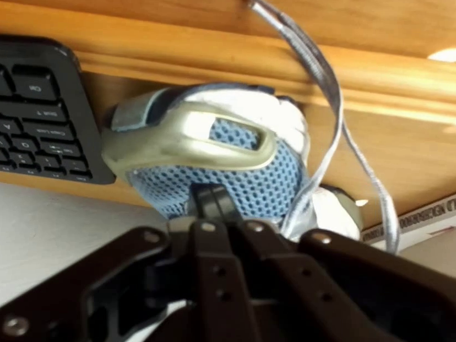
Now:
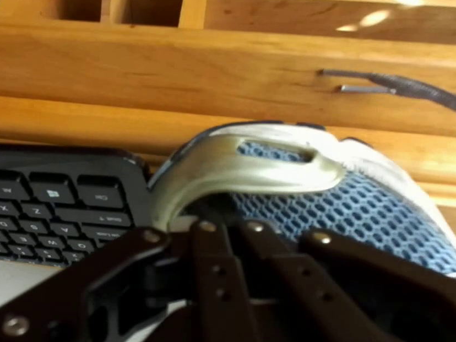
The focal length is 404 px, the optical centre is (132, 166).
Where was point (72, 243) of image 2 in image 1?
[16, 142]
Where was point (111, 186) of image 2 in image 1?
[43, 76]
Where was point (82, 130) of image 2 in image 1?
[18, 26]
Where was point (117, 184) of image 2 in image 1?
[49, 75]
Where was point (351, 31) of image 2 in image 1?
out of view
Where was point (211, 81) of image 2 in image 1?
out of view
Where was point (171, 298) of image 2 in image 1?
on the gripper
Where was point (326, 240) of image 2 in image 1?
on the gripper
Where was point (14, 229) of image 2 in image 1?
out of view
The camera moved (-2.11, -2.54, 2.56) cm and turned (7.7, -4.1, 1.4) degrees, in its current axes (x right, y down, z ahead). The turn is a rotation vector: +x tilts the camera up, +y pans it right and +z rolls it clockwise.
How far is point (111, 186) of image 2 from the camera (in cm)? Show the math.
In image 1: (43, 76)
Lens distortion: small
With the camera's turn undone = (43, 76) rotated by (-7.7, 4.1, -1.4) degrees = (73, 134)
Disparity in y = 134 − 186 = -52 px
Pixels from centre = 134 − 166 = -32 px
Depth = (focal length × move down − pixels from centre × move ahead) ÷ disparity = (404 × (-2.54) − (-32) × 2.56) ÷ (-52) = (-1026.16 − (-81.92)) ÷ (-52) = -944.24 ÷ (-52) = 18.2 cm
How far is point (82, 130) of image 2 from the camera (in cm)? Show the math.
In image 1: (18, 26)
Lens distortion: small
With the camera's turn undone = (18, 26) rotated by (-7.7, 4.1, -1.4) degrees = (50, 89)
Disparity in y = 89 − 130 = -41 px
Pixels from centre = 89 − 166 = -77 px
Depth = (focal length × move down − pixels from centre × move ahead) ÷ disparity = (404 × (-2.54) − (-77) × 2.56) ÷ (-41) = (-1026.16 − (-197.12)) ÷ (-41) = -829.04 ÷ (-41) = 20.2 cm
